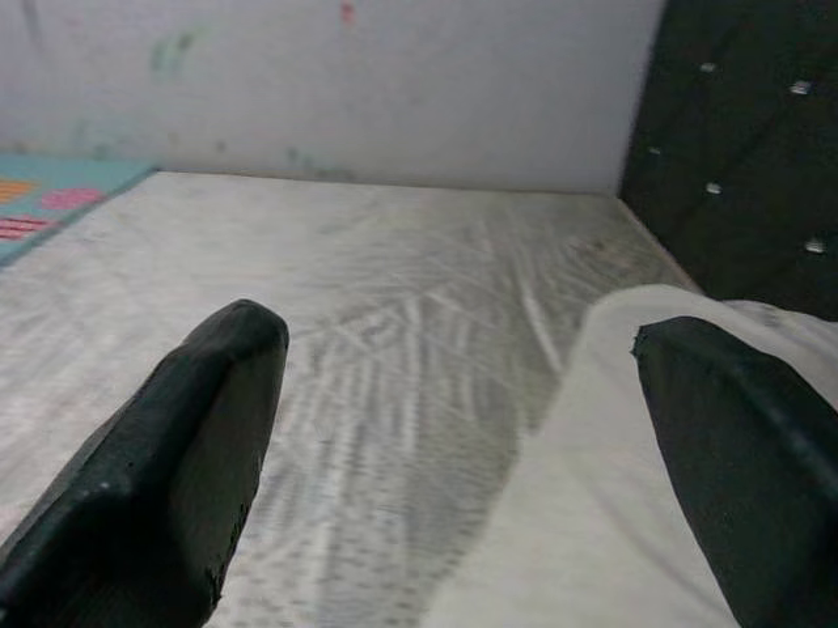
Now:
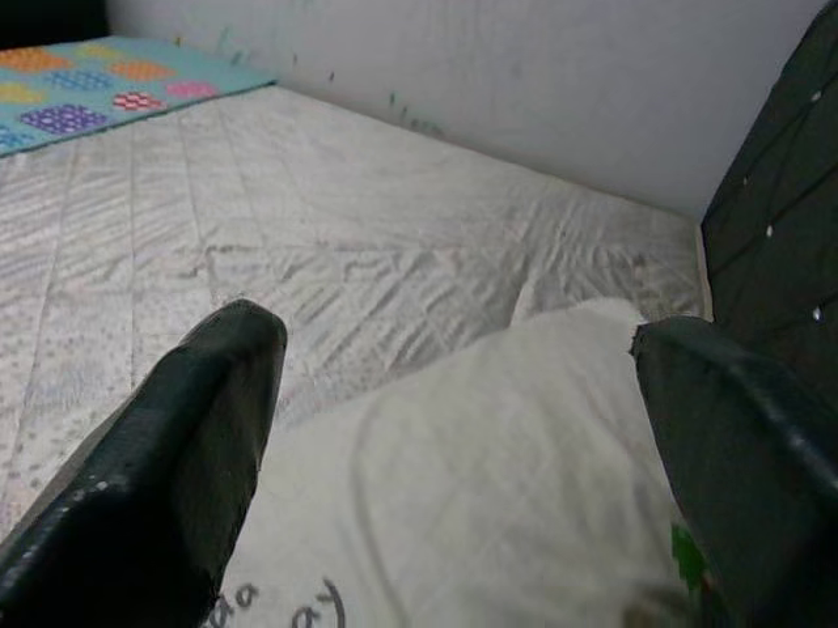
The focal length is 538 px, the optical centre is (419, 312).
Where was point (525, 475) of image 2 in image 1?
hidden
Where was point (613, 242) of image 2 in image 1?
[567, 235]
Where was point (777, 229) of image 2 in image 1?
[725, 185]
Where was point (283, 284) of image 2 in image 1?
[319, 378]
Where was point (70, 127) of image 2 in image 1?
out of view
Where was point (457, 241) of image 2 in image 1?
[441, 276]
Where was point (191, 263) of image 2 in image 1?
hidden
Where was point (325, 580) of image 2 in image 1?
out of view
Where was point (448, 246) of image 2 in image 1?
[436, 284]
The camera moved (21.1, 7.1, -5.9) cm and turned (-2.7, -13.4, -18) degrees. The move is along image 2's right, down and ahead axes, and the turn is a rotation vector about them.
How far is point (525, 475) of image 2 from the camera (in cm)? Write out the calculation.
Match in image 1: hidden, so can't triangulate
Depth by eye: about 38.1 cm
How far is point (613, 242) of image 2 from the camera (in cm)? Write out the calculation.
Match in image 1: (567, 235)
Lens distortion: small
With the camera's turn undone = (567, 235) rotated by (2.7, 13.4, 18) degrees = (737, 276)
Shift in x = 737 - 613 = 124 px
Pixels from centre = 737 - 419 = 318 px
Depth = (focal length * move right - pixels from centre * move ahead) / shift = (538 * 21.1 - 318 * (-5.9)) / 124 = (11351.8 - (-1876.2)) / 124 = 13228 / 124 = 106.7 cm
